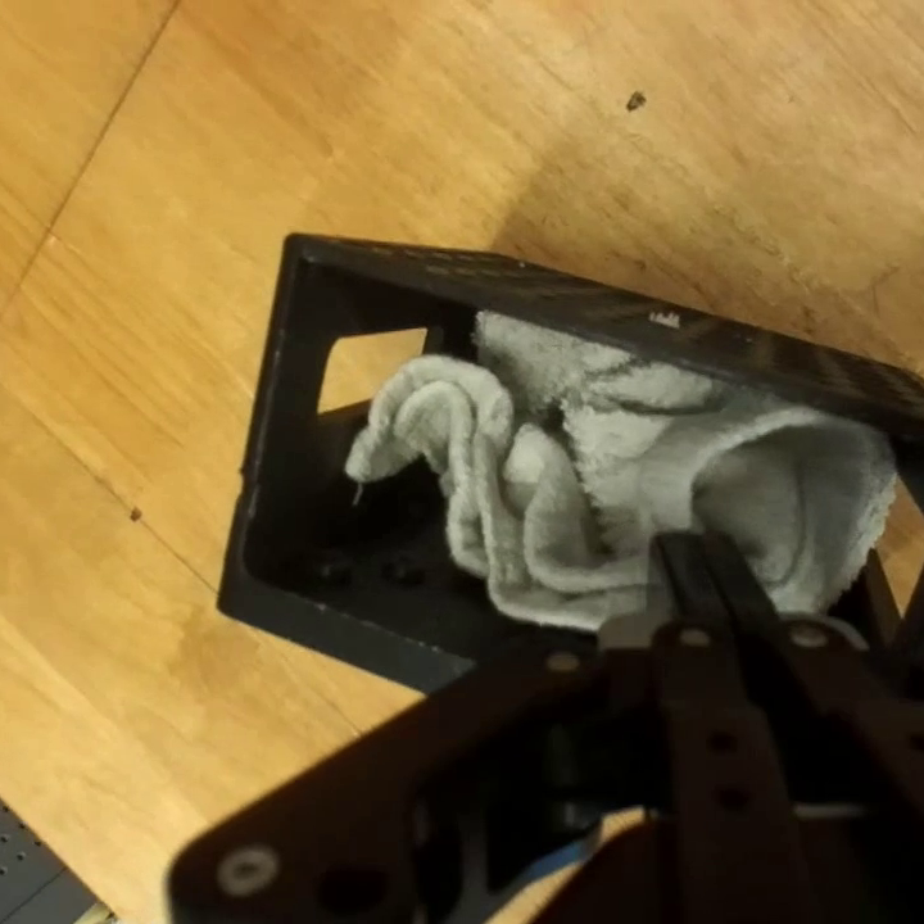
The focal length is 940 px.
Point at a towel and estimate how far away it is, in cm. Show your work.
Position in the image: (624, 476)
Endpoints: (366, 426), (861, 566)
Apparent span = √((861 − 366)² + (566 − 426)²) = 514 px
Real span ≈ 11.3 cm
Distance from the camera = focal length × real span ÷ apparent span = 940 × 11.3 ÷ 514 = 20.7 cm
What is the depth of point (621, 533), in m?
0.204
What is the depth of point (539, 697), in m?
0.112
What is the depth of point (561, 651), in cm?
12.1
